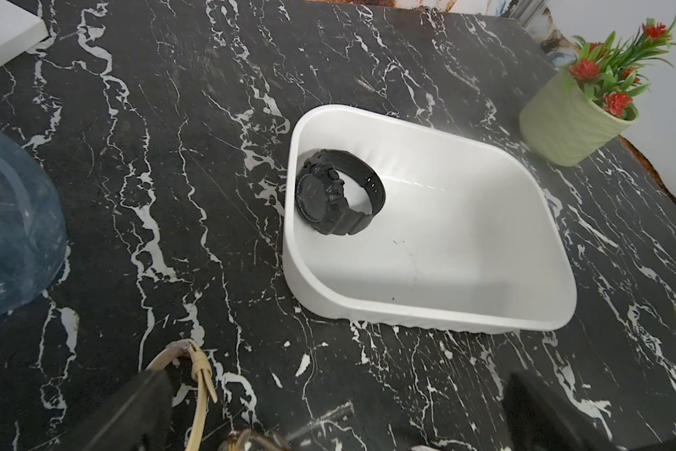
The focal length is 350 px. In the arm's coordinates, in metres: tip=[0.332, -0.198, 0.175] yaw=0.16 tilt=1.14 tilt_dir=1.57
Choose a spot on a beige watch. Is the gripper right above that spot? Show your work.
Beige watch: at (168, 355)
Spot straight below the gripper: (257, 431)
Error right in the image ≈ -0.058 m
Error up in the image ≈ 0.037 m
Image right, in the arm's axes = (cos(yaw), sin(yaw)) = (cos(0.16), sin(0.16)) = (0.987, 0.159)
Image up, in the arm's axes = (-sin(yaw), cos(yaw)) = (-0.159, 0.987)
Move = error right × image right + error up × image up = -0.058 × (0.987, 0.159) + 0.037 × (-0.159, 0.987) = (-0.063, 0.027) m
New position = tip + move = (0.332, -0.198) + (-0.063, 0.027) = (0.269, -0.171) m
Length of the move = √((-0.063)² + 0.027²) = 0.069 m
Lined up (within 0.02 m)? 0.069 ≥ 0.02, so no
